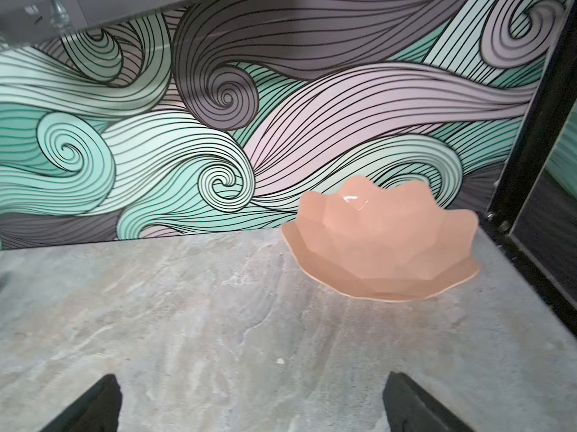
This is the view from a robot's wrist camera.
| the salmon-pink fruit bowl near (377, 242) offset left or right of the gripper (centimeters) | right: 21.2 |
| the salmon-pink fruit bowl near (377, 242) depth along approach from the jaw tips (centimeters) | 32.9 |
